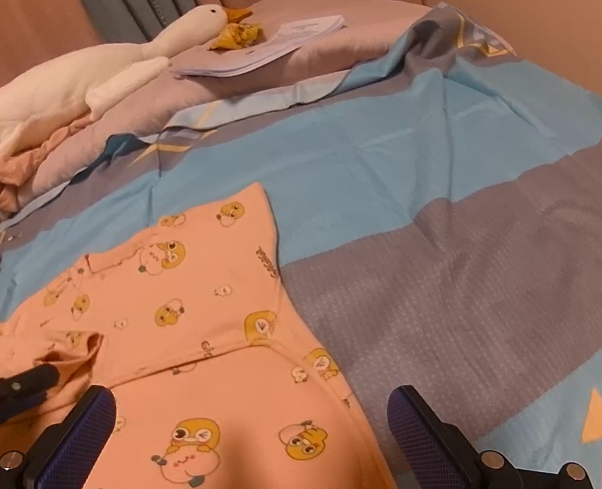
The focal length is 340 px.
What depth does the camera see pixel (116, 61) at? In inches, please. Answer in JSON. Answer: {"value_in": 26.9}
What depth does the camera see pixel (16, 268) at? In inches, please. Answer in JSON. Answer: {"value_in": 14.4}
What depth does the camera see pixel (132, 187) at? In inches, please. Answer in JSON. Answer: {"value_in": 16.4}
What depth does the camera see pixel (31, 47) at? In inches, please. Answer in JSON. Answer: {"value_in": 35.0}
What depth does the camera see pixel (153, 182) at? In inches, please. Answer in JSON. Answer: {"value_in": 16.2}
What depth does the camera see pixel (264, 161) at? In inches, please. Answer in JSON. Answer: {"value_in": 14.8}
